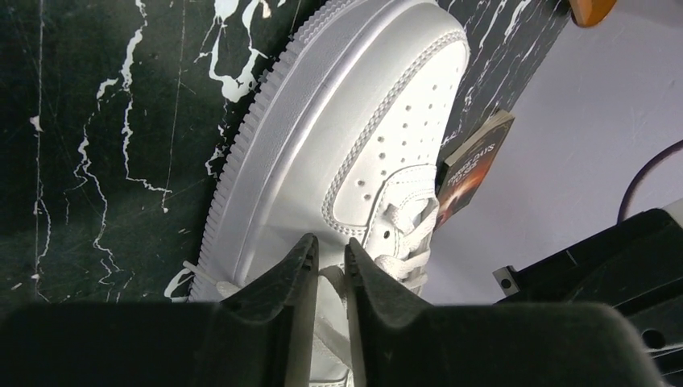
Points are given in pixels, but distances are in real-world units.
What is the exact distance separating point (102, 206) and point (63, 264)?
0.03 metres

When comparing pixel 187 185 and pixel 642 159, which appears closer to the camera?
pixel 187 185

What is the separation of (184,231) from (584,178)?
0.59 metres

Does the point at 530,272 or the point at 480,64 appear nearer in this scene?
the point at 530,272

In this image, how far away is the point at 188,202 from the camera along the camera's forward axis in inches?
6.05

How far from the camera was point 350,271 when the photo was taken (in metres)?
0.10

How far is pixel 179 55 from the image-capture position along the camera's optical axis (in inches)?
4.44

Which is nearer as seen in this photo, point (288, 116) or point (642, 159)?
point (288, 116)

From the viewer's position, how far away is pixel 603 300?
164 millimetres

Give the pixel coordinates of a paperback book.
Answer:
(471, 166)

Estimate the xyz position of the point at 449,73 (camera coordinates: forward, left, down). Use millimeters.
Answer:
(146, -48, -52)

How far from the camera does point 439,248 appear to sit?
0.70 meters

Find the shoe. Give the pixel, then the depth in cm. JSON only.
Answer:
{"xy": [322, 153], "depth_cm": 13.4}

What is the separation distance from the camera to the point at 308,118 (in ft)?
0.43

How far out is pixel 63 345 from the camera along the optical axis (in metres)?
0.03

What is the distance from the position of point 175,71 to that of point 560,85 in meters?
0.59

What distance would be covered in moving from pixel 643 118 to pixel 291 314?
2.024ft

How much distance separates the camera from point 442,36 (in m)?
0.14

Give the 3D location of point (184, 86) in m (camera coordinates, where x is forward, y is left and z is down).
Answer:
(0.121, 0.052, -0.038)
